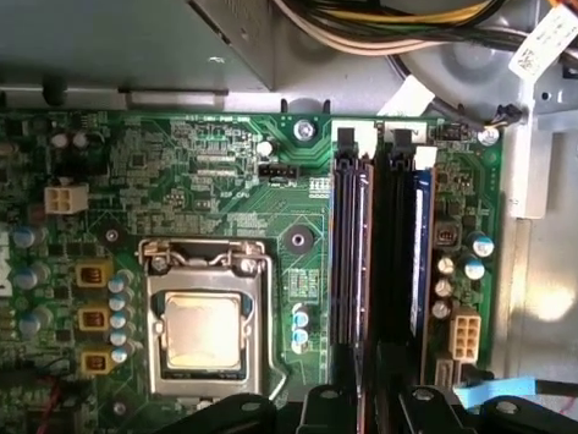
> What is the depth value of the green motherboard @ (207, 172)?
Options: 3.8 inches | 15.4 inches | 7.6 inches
7.6 inches
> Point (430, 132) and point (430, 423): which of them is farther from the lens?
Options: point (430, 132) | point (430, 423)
point (430, 132)
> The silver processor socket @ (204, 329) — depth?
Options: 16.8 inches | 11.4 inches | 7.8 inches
7.8 inches
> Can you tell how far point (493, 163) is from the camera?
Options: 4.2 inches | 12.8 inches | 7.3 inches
7.3 inches
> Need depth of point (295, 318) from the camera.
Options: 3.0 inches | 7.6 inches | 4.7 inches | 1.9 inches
7.6 inches
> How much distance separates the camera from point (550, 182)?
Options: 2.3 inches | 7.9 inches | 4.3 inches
7.9 inches
